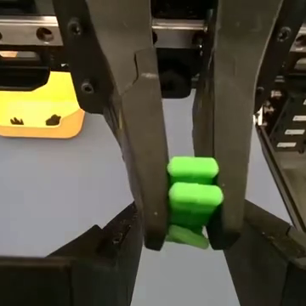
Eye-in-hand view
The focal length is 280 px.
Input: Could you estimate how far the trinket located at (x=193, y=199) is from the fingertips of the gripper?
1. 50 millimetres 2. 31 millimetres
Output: 1
